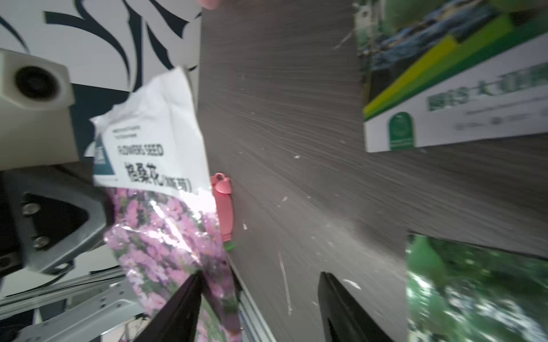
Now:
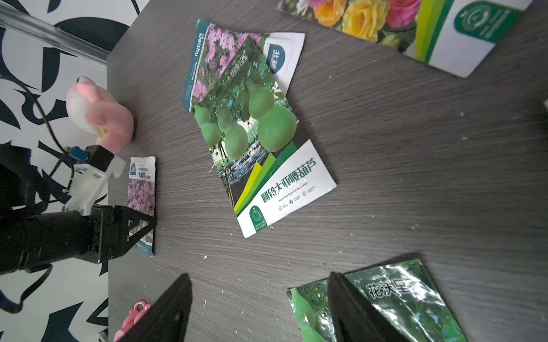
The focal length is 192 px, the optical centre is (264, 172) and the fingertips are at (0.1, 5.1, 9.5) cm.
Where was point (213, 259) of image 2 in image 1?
[306, 162]
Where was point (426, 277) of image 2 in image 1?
out of view
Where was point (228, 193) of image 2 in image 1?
[363, 85]
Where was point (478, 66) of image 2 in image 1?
out of view
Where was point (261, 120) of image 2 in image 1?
out of view
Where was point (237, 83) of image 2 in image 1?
out of view
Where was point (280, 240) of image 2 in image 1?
[431, 172]
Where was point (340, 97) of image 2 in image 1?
out of view
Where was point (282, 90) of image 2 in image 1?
out of view
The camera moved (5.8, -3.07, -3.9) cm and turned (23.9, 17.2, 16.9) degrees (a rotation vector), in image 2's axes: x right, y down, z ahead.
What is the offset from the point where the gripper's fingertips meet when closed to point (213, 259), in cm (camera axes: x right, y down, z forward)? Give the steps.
In image 1: (306, 162)
Lens distortion: small
With the camera's turn undone = (306, 162) rotated by (-23.9, -17.2, -16.9) degrees = (256, 240)
Shift in x = 256 − 213 = 43 px
Pixels from centre = 256 − 264 = -8 px
Depth = (focal length × move right − pixels from centre × move ahead) / shift = (192 × 5.8 − (-8) × (-3.9)) / 43 = (1113.6 − 31.2) / 43 = 1082.4 / 43 = 25.2 cm
Right of the camera ≈ -6.7 cm
Down from the camera ≈ 10.6 cm
From the fingertips = (right, down, depth) − fingertips = (-6.7, 10.6, 25.2) − (0.1, 5.1, 9.5) = (-6.8, 5.5, 15.7) cm
Is that point where the fingertips would close? no
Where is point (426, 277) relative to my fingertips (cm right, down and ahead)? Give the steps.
In image 1: out of view, so can't triangulate
Depth by eye ≈ 12.3 cm
Right of the camera ≈ 10.5 cm
Down from the camera ≈ 6.3 cm
From the fingertips = (right, down, depth) − fingertips = (10.5, 6.3, 12.3) − (0.1, 5.1, 9.5) = (10.4, 1.2, 2.8) cm
Is that point where the fingertips would close? no
